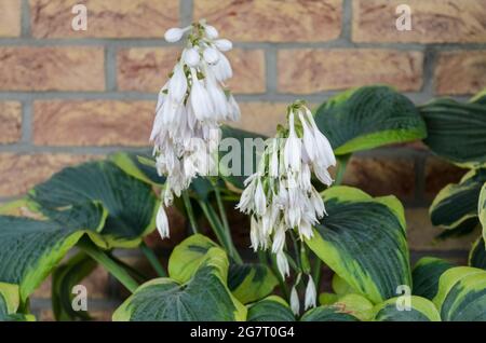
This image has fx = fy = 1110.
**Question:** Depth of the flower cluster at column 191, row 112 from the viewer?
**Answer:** From the viewpoint of this photo, the flower cluster at column 191, row 112 is 4.2 ft away.

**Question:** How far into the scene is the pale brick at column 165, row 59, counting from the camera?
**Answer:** The image puts the pale brick at column 165, row 59 at a depth of 5.7 ft.

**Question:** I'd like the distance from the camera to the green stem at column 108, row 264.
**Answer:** From the viewpoint of this photo, the green stem at column 108, row 264 is 4.9 ft away.

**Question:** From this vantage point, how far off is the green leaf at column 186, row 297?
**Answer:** From the lens, the green leaf at column 186, row 297 is about 4.3 ft away.

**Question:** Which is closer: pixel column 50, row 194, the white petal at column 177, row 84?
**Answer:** Comparing pixel column 50, row 194 with the white petal at column 177, row 84, the nearer to the camera is the white petal at column 177, row 84.

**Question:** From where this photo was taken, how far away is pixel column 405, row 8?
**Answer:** Pixel column 405, row 8 is at a depth of 5.6 ft.

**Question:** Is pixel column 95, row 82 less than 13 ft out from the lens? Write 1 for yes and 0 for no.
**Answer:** 1

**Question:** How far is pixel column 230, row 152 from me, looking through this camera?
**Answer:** The image puts pixel column 230, row 152 at a depth of 5.1 ft.

